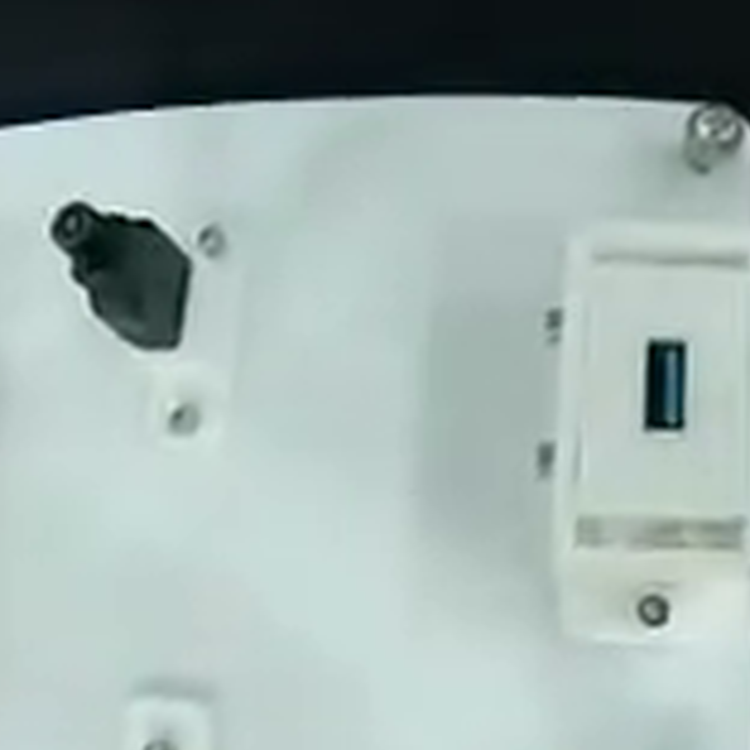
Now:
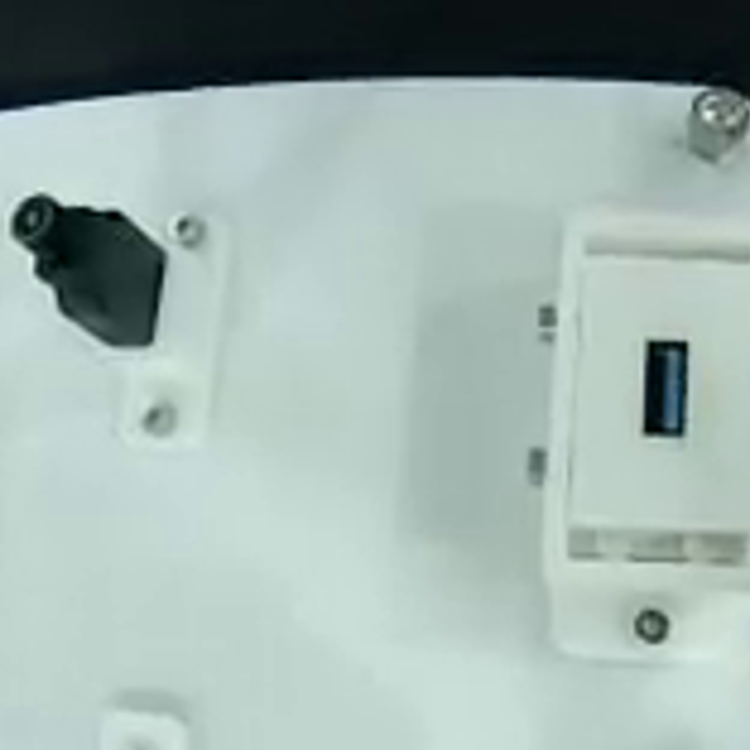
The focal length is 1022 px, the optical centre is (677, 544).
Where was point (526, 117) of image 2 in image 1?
[531, 133]
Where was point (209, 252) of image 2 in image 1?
[229, 260]
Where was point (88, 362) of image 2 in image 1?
[117, 365]
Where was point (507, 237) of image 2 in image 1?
[515, 245]
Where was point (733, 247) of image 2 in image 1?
[727, 253]
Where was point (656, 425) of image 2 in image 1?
[657, 420]
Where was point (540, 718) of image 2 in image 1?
[549, 699]
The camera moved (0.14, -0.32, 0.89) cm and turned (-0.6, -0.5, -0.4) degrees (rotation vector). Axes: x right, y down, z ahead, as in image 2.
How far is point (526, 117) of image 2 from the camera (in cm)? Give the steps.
In image 1: (531, 133)
Lens distortion: too large to triangulate
Depth by eye ≈ 15.1 cm
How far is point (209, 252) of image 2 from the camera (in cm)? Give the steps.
In image 1: (229, 260)
Lens distortion: too large to triangulate
Depth by eye ≈ 14.5 cm
